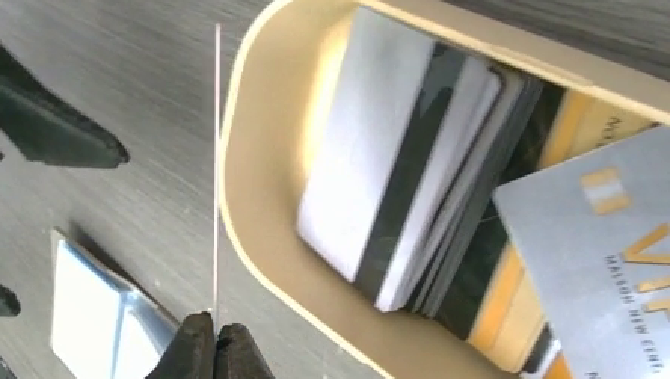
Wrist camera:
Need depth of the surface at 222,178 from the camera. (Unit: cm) I'd say 23.1 cm.
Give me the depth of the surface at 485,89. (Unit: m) The depth is 0.187 m.
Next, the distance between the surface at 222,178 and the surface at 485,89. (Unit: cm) About 9.3 cm.
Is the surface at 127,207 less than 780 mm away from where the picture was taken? Yes.
